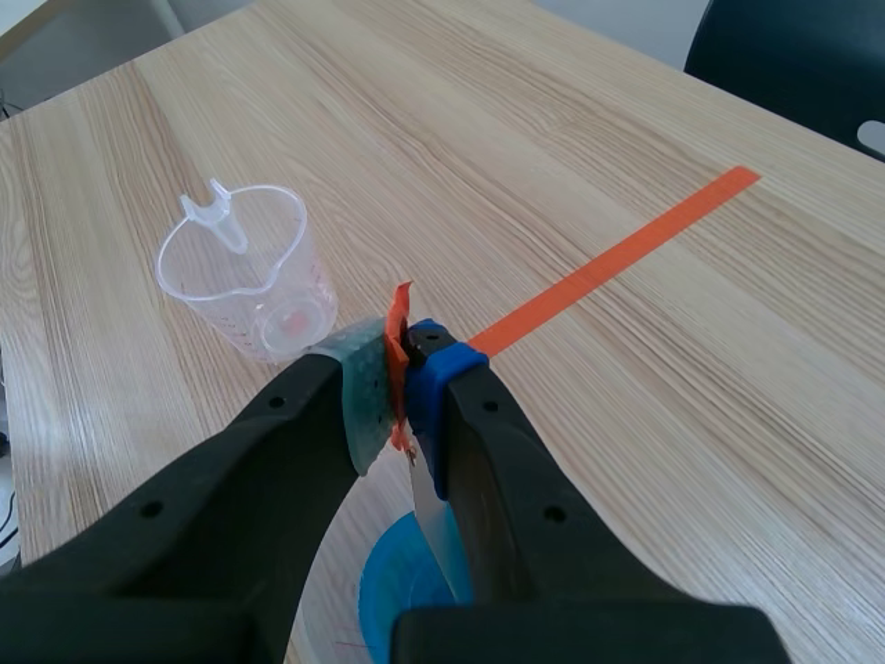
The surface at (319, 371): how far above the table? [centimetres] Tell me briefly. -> Its height is 21.3 cm.
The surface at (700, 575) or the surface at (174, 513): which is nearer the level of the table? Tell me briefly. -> It's the surface at (700, 575).
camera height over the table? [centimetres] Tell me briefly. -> The camera is at 29.3 cm.
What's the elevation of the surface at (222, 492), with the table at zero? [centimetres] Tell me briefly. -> It's 23.0 cm up.
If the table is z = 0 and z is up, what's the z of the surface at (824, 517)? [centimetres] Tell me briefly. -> It's 0.0 cm up.
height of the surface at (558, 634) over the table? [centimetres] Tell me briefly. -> Its height is 24.2 cm.
